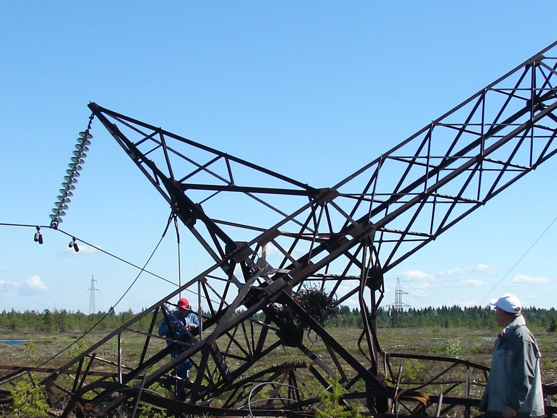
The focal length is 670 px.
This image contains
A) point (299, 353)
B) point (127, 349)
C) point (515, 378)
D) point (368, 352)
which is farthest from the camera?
point (127, 349)

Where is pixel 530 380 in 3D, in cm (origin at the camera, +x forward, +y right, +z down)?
(728, 274, 188)

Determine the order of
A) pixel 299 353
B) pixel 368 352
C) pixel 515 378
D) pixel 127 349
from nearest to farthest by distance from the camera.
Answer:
pixel 515 378
pixel 368 352
pixel 299 353
pixel 127 349

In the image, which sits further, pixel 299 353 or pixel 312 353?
pixel 299 353

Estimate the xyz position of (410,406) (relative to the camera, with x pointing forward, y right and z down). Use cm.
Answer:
(1140, 226, 341)

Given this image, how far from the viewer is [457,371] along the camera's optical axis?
26.2 metres

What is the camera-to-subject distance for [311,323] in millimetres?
11992

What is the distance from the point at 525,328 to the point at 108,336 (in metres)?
6.68

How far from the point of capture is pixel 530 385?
7258 mm

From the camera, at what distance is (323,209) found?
40.5 ft

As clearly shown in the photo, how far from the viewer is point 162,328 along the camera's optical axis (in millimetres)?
13862

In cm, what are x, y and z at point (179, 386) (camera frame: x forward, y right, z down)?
(1259, -190, 340)

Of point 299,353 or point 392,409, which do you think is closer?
point 392,409

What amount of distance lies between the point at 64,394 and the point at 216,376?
3.34 metres

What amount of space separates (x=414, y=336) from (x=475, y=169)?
174 feet

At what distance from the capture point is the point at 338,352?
1175cm

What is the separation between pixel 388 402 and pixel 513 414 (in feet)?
15.7

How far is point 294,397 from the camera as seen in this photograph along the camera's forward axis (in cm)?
1309

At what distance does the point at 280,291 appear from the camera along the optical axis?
11.9m

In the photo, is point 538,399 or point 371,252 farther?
point 371,252

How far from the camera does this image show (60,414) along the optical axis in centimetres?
1133

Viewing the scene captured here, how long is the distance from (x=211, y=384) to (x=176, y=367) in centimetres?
83

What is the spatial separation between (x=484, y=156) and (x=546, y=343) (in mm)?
42450
